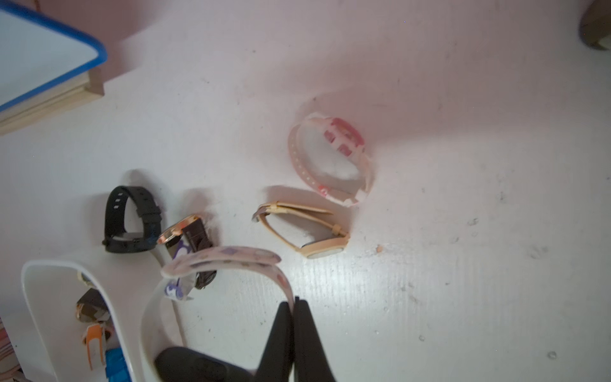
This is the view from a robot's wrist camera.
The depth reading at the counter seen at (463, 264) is one hundred fifty-three millimetres.
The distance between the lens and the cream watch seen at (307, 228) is one hundred eighty-seven millimetres.
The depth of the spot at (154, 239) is two hundred thirty-one millimetres.
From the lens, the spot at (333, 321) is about one hundred ninety-seven millimetres away.
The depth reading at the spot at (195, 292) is two hundred forty-nine millimetres.
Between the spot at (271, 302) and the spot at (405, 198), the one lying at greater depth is the spot at (271, 302).
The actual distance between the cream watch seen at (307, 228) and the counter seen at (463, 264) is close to one hundred seventeen millimetres.
